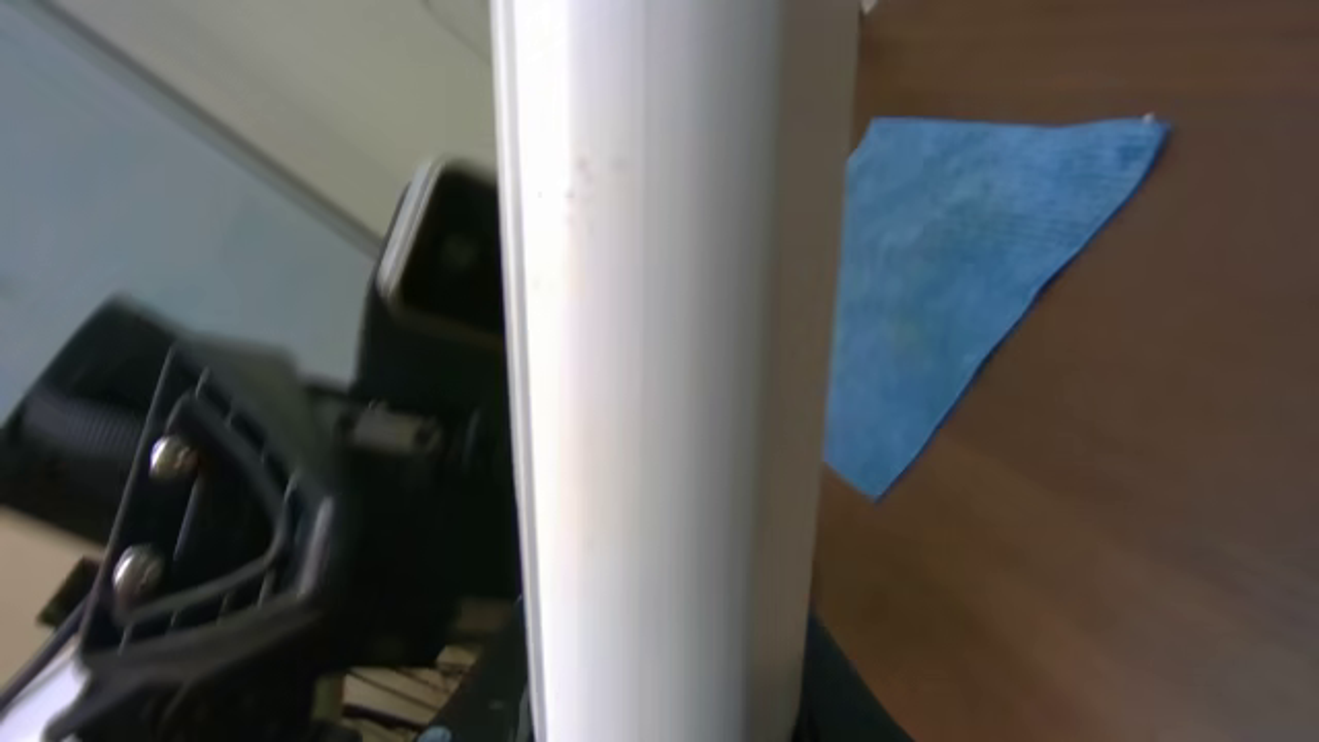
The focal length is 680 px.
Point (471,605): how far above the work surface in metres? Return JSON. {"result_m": 0.276}
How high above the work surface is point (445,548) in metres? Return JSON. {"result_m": 0.288}
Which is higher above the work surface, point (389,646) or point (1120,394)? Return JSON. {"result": "point (389,646)"}
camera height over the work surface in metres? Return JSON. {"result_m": 0.360}
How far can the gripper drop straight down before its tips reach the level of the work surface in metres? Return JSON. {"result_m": 0.294}
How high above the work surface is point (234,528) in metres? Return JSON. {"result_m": 0.336}
